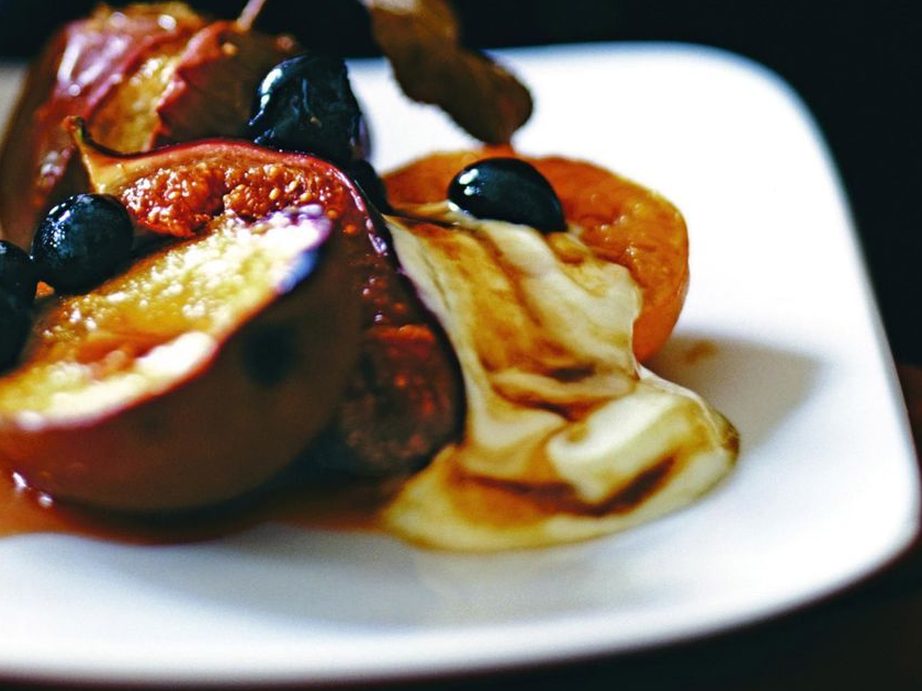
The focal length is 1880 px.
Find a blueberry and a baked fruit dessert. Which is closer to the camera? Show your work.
Blueberry: at (310, 110), depth ≈ 25.8 cm
Baked fruit dessert: at (314, 292), depth ≈ 22.2 cm
Depths: 22.2 < 25.8
Answer: baked fruit dessert
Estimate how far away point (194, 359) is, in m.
0.220
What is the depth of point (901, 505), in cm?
21.2
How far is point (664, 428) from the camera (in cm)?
23.4
